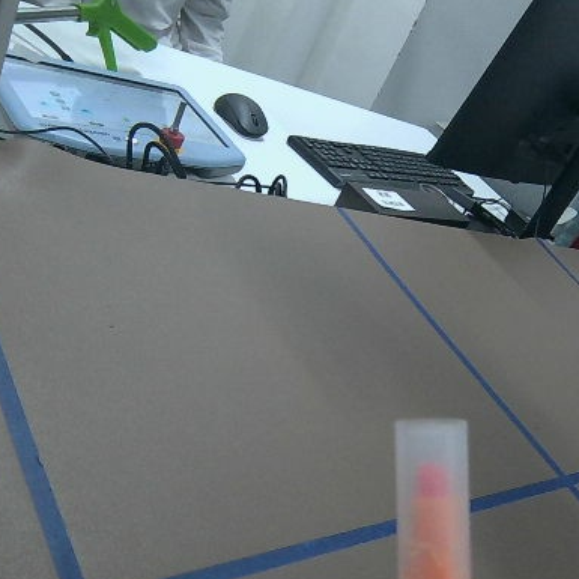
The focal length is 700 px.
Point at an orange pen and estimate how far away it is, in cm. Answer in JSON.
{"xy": [432, 447], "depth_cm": 14.8}
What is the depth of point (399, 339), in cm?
62.8
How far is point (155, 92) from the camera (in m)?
1.00
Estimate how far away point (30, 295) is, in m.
0.44
